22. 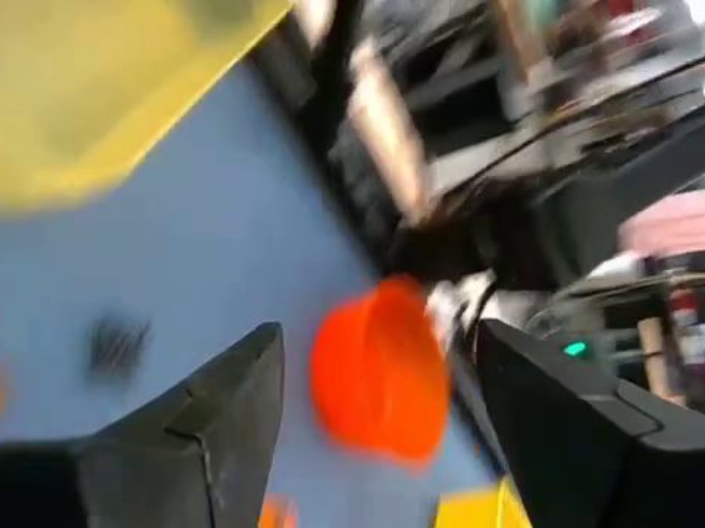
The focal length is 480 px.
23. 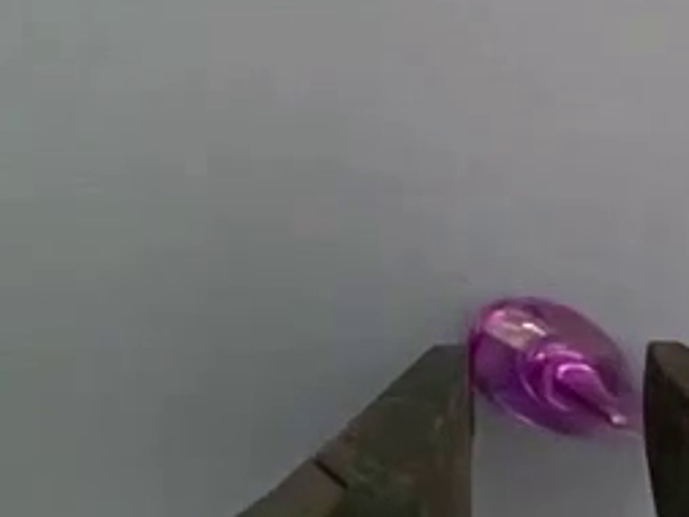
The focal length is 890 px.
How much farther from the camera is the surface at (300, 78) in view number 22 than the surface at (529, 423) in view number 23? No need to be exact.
22 cm
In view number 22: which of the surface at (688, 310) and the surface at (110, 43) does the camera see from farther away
the surface at (688, 310)
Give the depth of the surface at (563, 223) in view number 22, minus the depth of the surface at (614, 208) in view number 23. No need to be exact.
22 cm
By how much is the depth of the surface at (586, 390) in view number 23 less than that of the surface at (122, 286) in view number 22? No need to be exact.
10 cm
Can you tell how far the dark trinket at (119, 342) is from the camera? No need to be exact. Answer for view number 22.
~20 cm
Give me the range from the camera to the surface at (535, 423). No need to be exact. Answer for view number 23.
~11 cm
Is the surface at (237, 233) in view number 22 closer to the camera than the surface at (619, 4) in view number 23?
no
